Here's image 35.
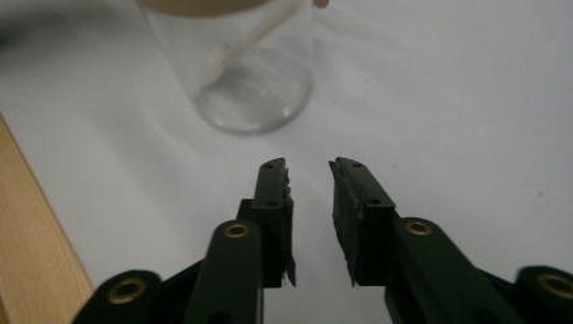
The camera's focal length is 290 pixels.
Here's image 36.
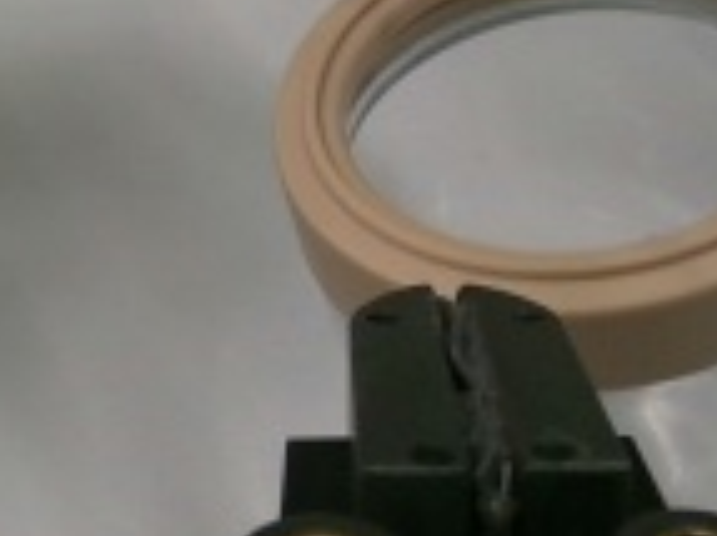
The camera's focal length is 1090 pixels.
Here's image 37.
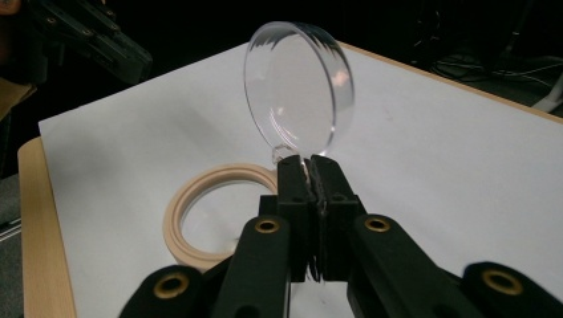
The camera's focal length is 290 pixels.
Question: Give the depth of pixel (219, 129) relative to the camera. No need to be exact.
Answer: 39 centimetres

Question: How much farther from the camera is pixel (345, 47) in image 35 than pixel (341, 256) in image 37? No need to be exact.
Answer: 13 centimetres

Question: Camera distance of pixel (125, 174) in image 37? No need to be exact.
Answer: 34 centimetres

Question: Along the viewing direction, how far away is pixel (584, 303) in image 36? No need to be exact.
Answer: 12 centimetres

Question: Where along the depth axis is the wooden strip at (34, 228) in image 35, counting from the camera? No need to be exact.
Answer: 15 centimetres

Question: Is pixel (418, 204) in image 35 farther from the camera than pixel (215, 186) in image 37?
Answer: nope

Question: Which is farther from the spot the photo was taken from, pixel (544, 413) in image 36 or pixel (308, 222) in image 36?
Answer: pixel (308, 222) in image 36

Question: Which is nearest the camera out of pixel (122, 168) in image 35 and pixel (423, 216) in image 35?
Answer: pixel (423, 216) in image 35

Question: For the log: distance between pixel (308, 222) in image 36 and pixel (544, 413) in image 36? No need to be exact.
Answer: 6 centimetres

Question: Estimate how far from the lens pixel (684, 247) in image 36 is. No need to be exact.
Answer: 12 centimetres

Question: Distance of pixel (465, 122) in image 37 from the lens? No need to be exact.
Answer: 35 centimetres

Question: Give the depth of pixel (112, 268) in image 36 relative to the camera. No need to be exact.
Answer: 27 centimetres

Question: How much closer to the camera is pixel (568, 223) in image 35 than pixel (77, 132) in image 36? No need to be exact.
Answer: 17 centimetres

